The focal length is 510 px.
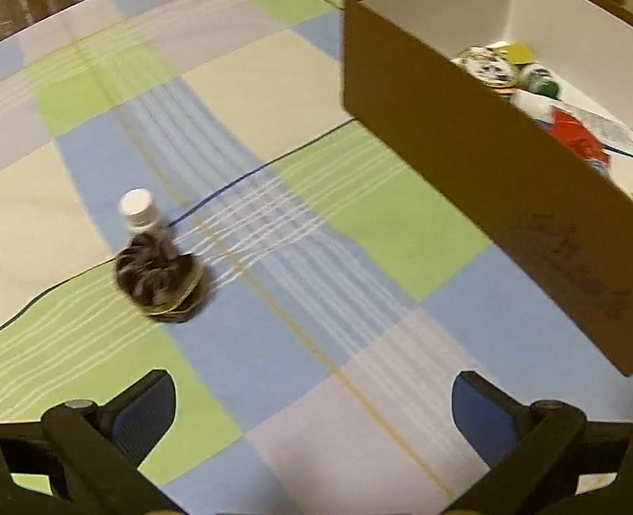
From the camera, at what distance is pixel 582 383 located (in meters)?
0.30

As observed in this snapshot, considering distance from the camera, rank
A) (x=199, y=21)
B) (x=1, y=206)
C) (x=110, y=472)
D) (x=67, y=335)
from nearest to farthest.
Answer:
1. (x=110, y=472)
2. (x=67, y=335)
3. (x=1, y=206)
4. (x=199, y=21)

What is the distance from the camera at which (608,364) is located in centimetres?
31.0

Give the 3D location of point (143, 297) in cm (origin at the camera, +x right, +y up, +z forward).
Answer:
(-11.2, -2.6, 31.7)

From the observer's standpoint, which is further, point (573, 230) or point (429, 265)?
point (429, 265)

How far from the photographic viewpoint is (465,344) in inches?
12.77

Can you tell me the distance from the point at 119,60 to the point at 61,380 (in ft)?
1.24

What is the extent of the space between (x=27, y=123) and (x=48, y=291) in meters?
0.23

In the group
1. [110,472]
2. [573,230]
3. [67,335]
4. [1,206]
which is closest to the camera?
[110,472]

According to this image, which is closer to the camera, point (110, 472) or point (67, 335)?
point (110, 472)

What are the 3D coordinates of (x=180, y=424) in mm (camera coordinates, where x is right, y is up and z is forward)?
(-84, -103, 297)

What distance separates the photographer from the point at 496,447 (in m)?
0.11

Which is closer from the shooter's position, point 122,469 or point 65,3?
point 122,469

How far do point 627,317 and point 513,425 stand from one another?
0.765 ft

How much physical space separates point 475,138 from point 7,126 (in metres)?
0.46

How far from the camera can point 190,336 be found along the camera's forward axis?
33.3cm

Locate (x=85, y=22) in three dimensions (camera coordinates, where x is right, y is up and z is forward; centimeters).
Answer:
(-30.9, 31.3, 58.0)

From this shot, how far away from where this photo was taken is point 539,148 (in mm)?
282

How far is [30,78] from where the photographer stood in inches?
20.19

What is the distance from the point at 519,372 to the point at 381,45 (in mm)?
256

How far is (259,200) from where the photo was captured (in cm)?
39.9

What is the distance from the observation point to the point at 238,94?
1.570 ft

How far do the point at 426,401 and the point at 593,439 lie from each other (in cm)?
23.0
